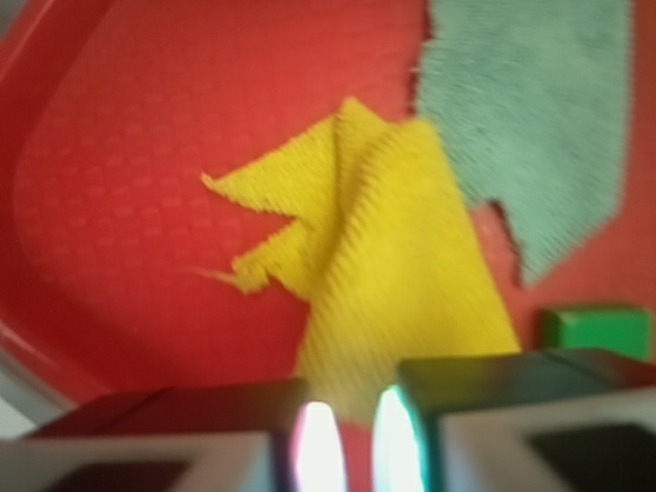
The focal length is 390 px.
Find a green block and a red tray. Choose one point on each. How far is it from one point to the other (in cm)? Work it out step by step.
Green block: at (623, 330), depth ≈ 10.6 cm
Red tray: at (139, 88), depth ≈ 11.0 cm
Gap in the image plane ≈ 15.7 cm
Depth gap = 11.0 − 10.6 = 0.4 cm
Distance = √(gap in the image plane² + depth gap²) = √(15.7² + 0.4²) = 15.7 cm
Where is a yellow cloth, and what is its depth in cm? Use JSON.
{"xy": [397, 208], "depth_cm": 10.0}
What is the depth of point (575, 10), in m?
0.10
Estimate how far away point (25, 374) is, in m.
0.11
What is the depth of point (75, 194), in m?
0.11
